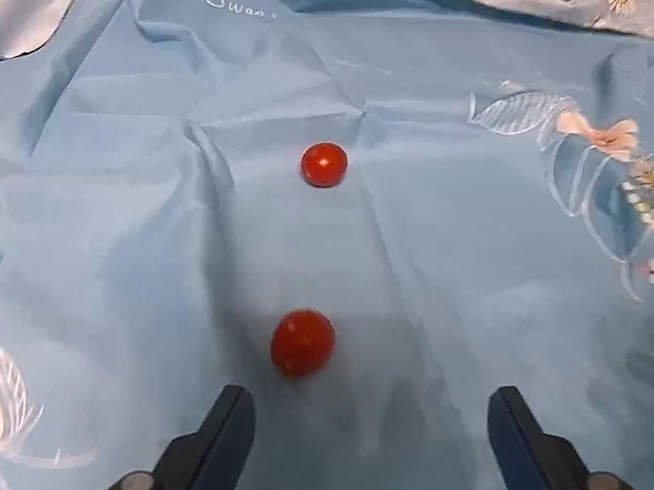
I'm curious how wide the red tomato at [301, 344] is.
1.0 in
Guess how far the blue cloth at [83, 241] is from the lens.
8.0 in
